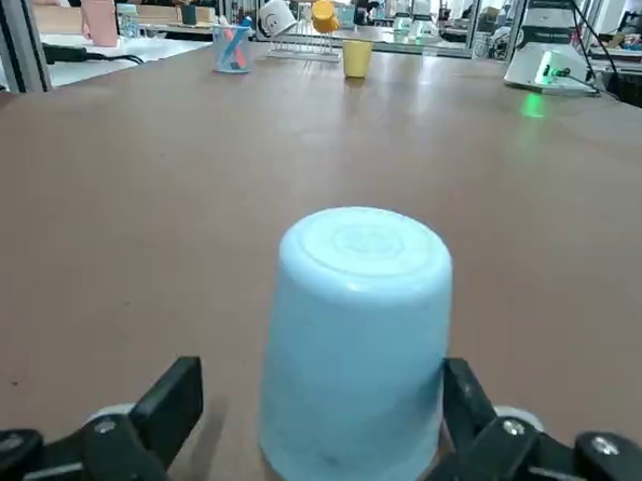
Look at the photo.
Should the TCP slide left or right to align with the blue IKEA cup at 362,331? right
